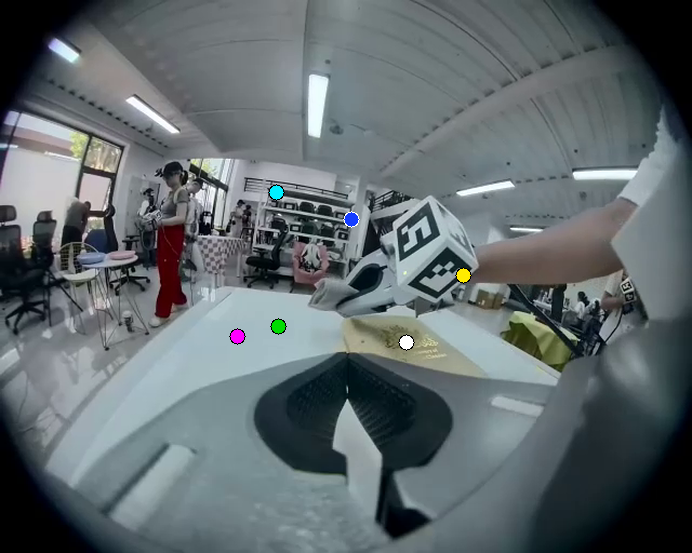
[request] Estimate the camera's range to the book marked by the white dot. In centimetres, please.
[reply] 23.6 cm.
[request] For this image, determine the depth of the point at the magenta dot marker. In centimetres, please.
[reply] 24.1 cm.
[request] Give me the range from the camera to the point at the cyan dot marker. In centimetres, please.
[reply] 312.5 cm.
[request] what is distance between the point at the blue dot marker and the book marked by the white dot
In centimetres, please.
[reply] 372.2 cm.
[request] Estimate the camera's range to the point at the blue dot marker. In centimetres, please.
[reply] 369.6 cm.
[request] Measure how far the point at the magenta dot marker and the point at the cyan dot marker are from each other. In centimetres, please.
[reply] 365.7 cm.
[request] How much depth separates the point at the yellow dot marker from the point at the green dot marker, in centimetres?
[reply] 16.3 cm.
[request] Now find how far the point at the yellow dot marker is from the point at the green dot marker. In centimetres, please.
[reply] 31.8 cm.
